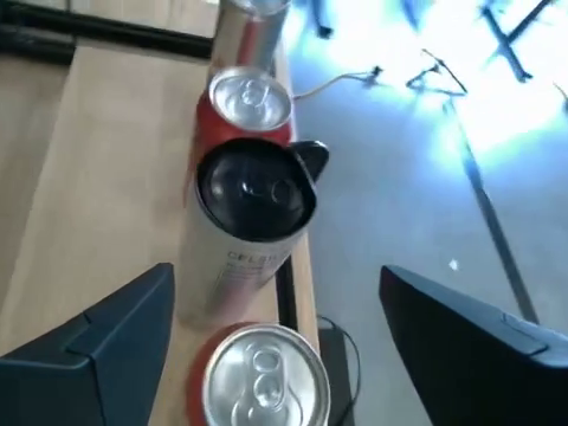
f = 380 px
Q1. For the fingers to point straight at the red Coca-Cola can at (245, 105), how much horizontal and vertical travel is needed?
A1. 1.4 cm left, then 3.6 cm up

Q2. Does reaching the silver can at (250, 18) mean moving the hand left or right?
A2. left

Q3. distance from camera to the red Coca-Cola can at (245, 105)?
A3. 23.4 cm

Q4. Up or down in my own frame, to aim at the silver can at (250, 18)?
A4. up

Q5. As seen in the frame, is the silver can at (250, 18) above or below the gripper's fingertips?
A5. above

